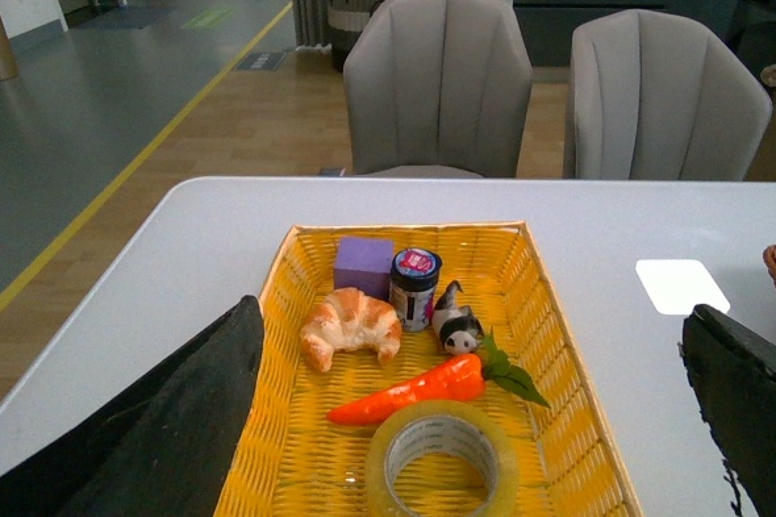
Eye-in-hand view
**Question:** How deep is the basket at pixel <299, 465> relative to the fingertips, in the gripper's pointing direction? Answer in centimeters. Reply in plain English.
**Answer:** Moving straight along its axis, the tool tip reaches the level of the basket at pixel <299, 465> after 18.1 centimeters.

**Question:** How far is the tape at pixel <454, 428> from where the fingertips are? Answer in centimeters. Reply in plain English.
**Answer:** The distance separating the tape at pixel <454, 428> from the fingertips is 34.1 centimeters.

**Question:** What vertical correction in the tool frame aligns the tool tip with the basket at pixel <299, 465>? Answer in centimeters. Reply in plain English.
**Answer:** Measured in the wrist cam image, the basket at pixel <299, 465>'s vertical distance from the end effector's aim line is 31.6 centimeters down.

**Question:** Estimate how far the basket at pixel <299, 465> sits to the left or right of the gripper tips. Answer in centimeters. Reply in plain English.
**Answer:** Measured sideways from the fingers, the position of the basket at pixel <299, 465> is 10.5 centimeters to the left.

